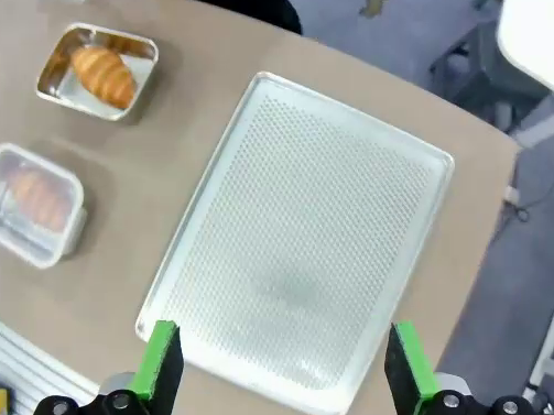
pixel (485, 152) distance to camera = 53.4 centimeters
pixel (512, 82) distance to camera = 102.7 centimeters
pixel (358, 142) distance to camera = 53.7 centimeters
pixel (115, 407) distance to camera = 8.5 centimeters
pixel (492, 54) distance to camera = 104.1 centimeters
